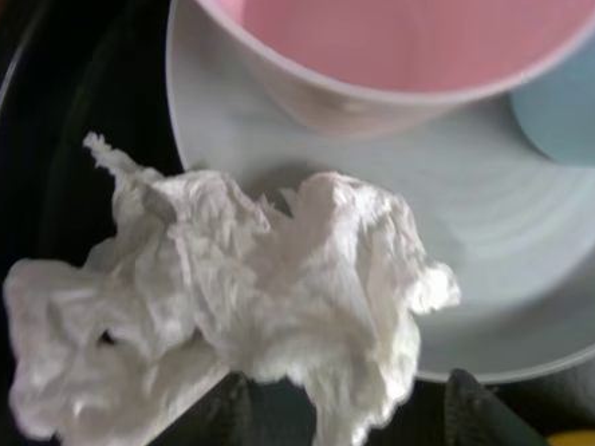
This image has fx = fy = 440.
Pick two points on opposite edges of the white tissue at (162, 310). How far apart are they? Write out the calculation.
True size ~ 11.2 cm
Opposite edges: (6, 285), (418, 351)
Apparent size = sqrt((418 - 6)**2 + (351 - 285)**2) = 417 px
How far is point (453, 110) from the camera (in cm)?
15.1
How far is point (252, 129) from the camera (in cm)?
14.3
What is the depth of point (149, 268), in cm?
11.5
